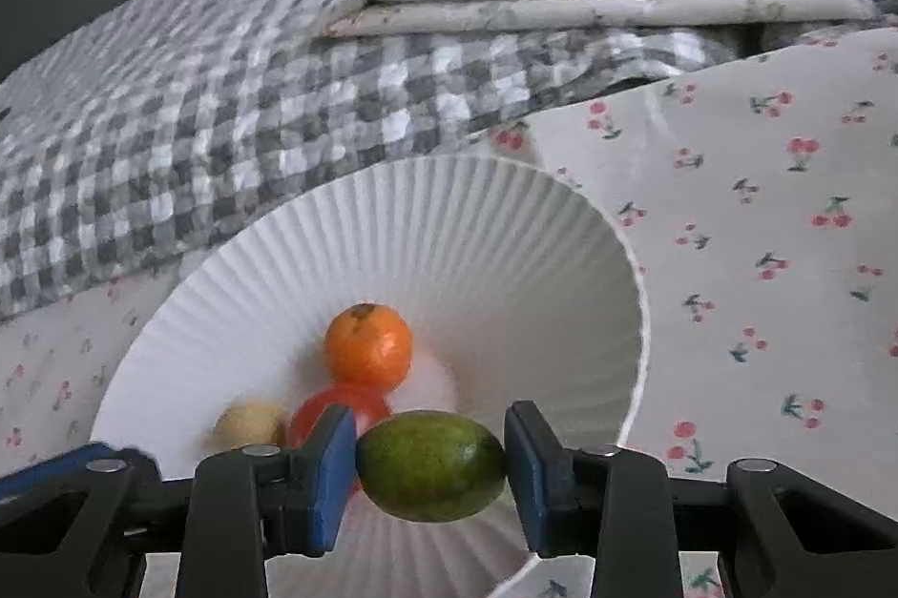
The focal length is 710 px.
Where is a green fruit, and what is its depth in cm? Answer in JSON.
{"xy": [427, 464], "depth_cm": 12.4}
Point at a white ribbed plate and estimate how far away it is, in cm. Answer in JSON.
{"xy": [511, 279], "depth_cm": 25.7}
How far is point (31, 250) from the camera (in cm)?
43.4
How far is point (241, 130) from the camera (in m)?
0.398
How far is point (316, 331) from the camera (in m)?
0.294
